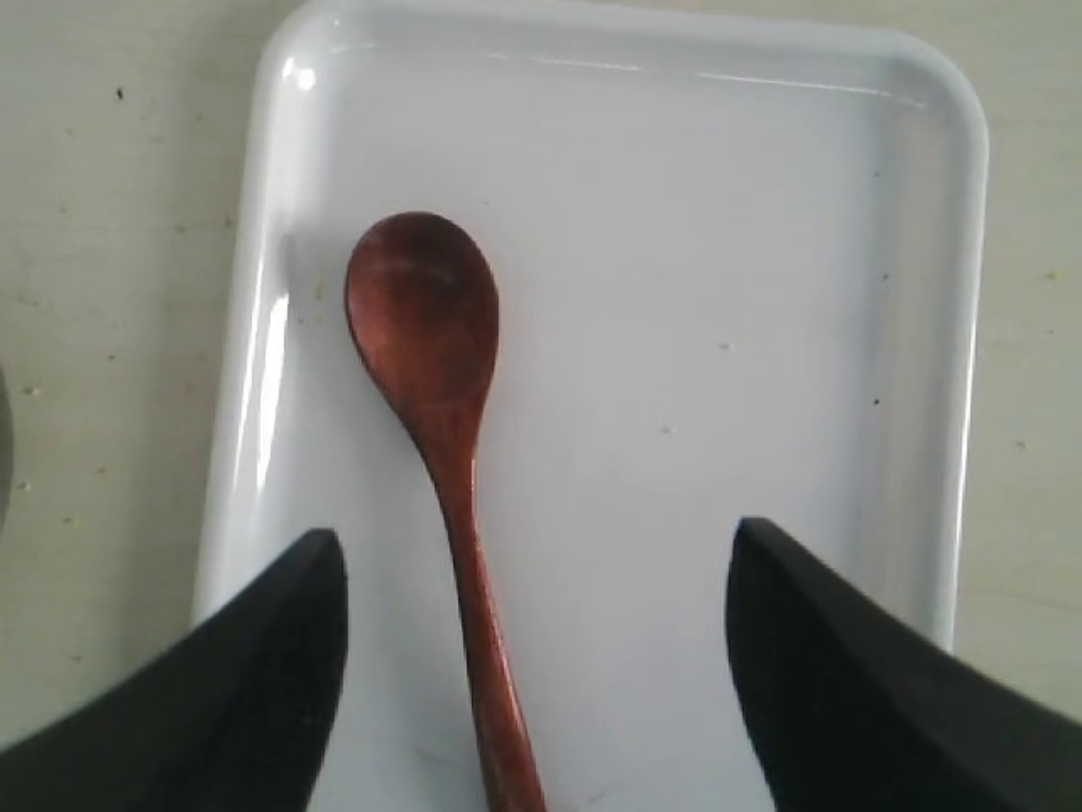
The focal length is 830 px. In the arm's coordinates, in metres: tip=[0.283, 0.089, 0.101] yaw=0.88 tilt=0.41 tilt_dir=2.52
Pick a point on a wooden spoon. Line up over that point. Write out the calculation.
Wooden spoon: at (423, 303)
Going straight down, the gripper lands at: (541, 504)
Offset right in the picture ~ -0.033 m
Offset up in the picture ~ 0.056 m
Picture right, in the arm's axes = (cos(yaw), sin(yaw)) = (cos(0.88), sin(0.88)) = (0.637, 0.771)
Picture up, in the arm's axes = (-sin(yaw), cos(yaw)) = (-0.771, 0.637)
Move = offset right * picture right + offset up * picture up = -0.033 * (0.637, 0.771) + 0.056 * (-0.771, 0.637) = (-0.064, 0.010) m
Target = tip + move = (0.283, 0.089) + (-0.064, 0.010) = (0.219, 0.099) m
Distance to move = sqrt((-0.064)**2 + 0.010**2) = 0.065 m
Already lined up (within 0.02 m)? 0.065 >= 0.02, so no
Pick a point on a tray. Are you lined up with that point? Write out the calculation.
Tray: at (722, 212)
Going straight down, the gripper lands at: (541, 504)
Offset right in the picture ~ 0.052 m
Offset up in the picture ~ 0.086 m
Picture right, in the arm's axes = (cos(yaw), sin(yaw)) = (cos(0.88), sin(0.88)) = (0.637, 0.771)
Picture up, in the arm's axes = (-sin(yaw), cos(yaw)) = (-0.771, 0.637)
Move = offset right * picture right + offset up * picture up = 0.052 * (0.637, 0.771) + 0.086 * (-0.771, 0.637) = (-0.033, 0.095) m
Target = tip + move = (0.283, 0.089) + (-0.033, 0.095) = (0.250, 0.184) m
Distance to move = sqrt((-0.033)**2 + 0.095**2) = 0.101 m
Lined up (within 0.02 m)? 0.101 >= 0.02, so no
